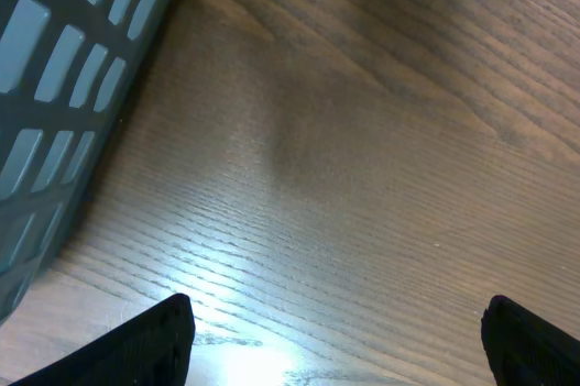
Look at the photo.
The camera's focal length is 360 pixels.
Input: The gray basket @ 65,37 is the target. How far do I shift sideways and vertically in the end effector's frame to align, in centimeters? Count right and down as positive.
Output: (-8.6, -6.6)
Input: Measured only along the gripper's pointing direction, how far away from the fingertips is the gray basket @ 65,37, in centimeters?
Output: 5.2
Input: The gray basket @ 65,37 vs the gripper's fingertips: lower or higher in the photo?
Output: higher
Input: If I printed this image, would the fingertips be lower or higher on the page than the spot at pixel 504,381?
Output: higher
